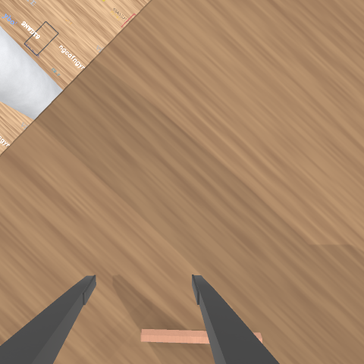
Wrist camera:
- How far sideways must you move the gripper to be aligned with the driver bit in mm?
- 23 mm right
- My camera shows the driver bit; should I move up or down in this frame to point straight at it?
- down
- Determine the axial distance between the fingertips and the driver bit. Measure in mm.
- ~15 mm
